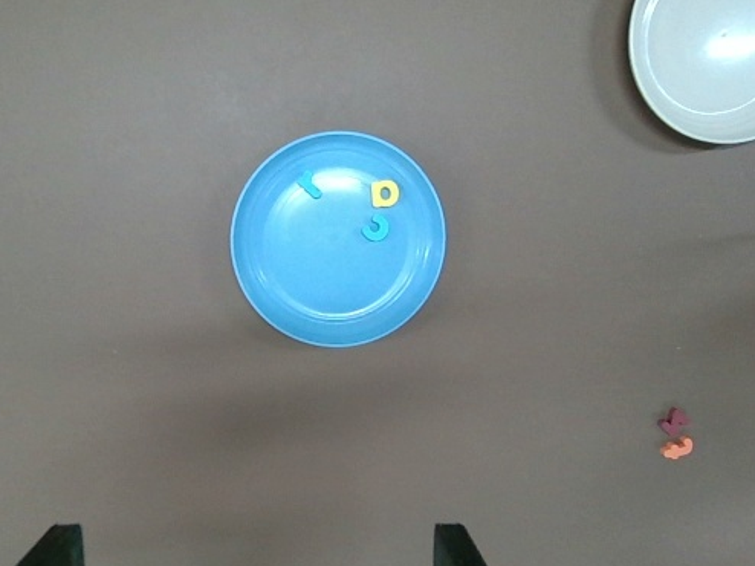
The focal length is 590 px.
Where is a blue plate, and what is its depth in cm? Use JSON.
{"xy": [340, 228], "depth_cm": 55.8}
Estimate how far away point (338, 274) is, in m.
0.566
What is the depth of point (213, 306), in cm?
57.7
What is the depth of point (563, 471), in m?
0.621
